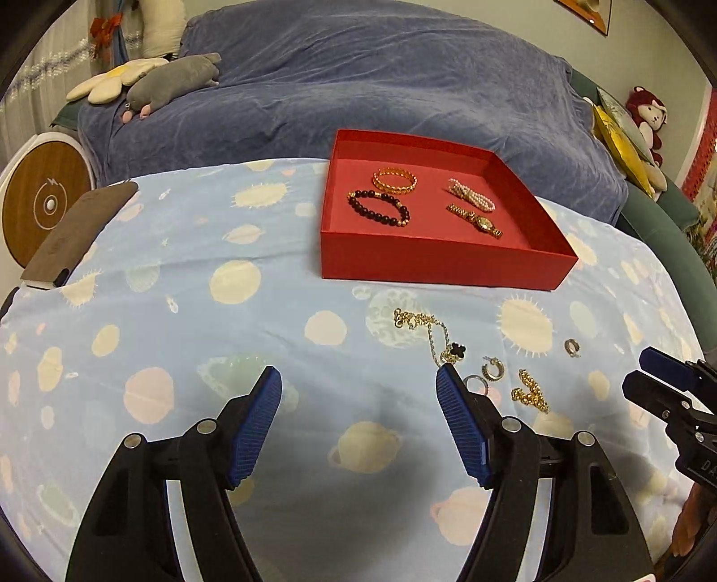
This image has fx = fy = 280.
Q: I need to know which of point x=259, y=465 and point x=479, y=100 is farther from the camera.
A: Seen from the camera, of point x=259, y=465 and point x=479, y=100 the further one is point x=479, y=100.
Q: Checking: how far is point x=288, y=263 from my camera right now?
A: By my estimate, point x=288, y=263 is 0.230 m from the camera.
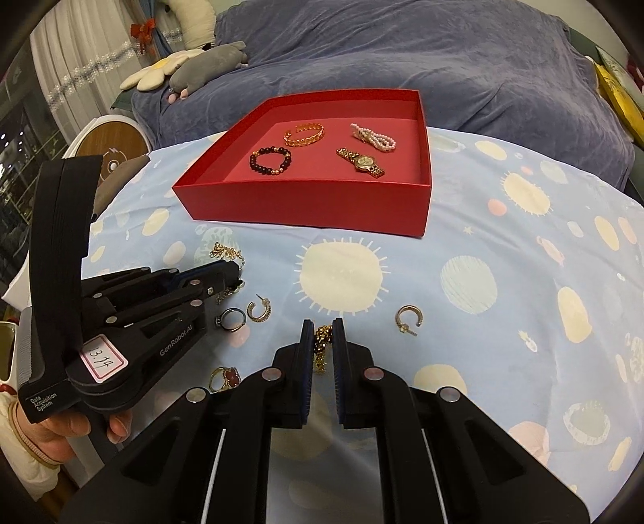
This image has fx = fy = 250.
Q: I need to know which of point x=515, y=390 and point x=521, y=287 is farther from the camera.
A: Seen from the camera, of point x=515, y=390 and point x=521, y=287 the further one is point x=521, y=287.
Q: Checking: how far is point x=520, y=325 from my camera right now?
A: By my estimate, point x=520, y=325 is 0.127 m from the camera.
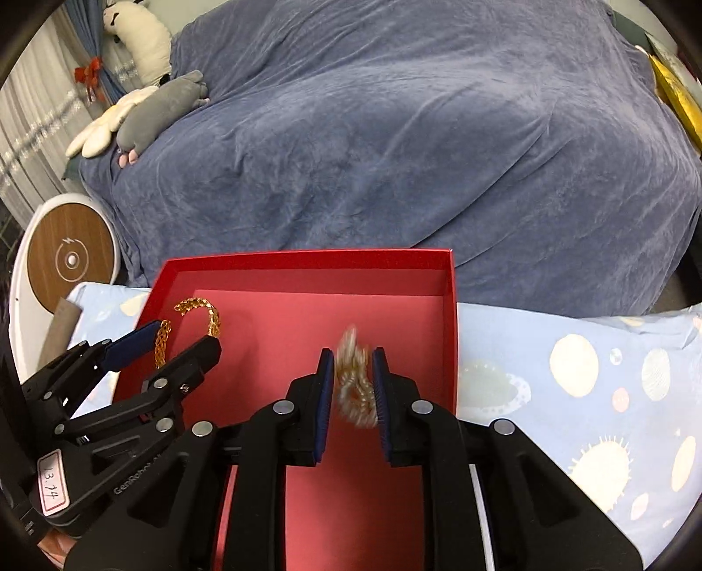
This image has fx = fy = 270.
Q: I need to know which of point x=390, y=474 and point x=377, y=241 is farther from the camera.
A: Seen from the camera, of point x=390, y=474 and point x=377, y=241 the further one is point x=377, y=241.
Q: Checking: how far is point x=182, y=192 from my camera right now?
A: By my estimate, point x=182, y=192 is 0.651 m from the camera.
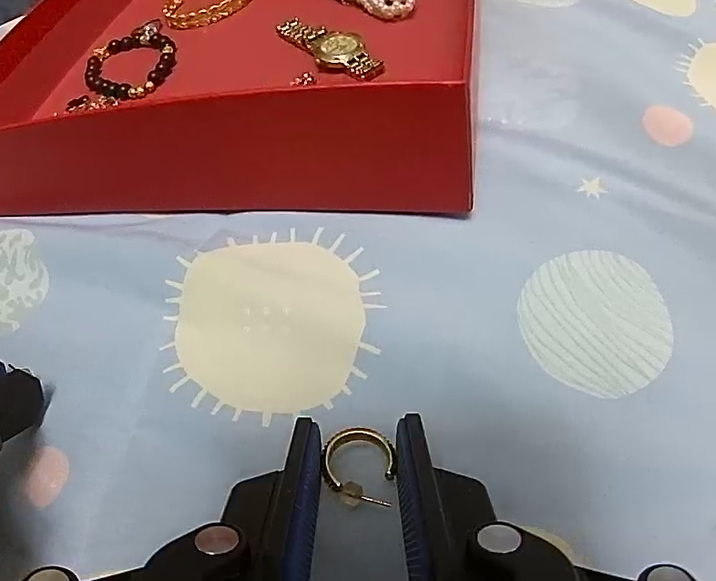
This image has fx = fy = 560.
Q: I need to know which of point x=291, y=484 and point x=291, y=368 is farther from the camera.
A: Seen from the camera, of point x=291, y=484 and point x=291, y=368 the further one is point x=291, y=368.
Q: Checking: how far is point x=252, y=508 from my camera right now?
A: By my estimate, point x=252, y=508 is 0.090 m from the camera.
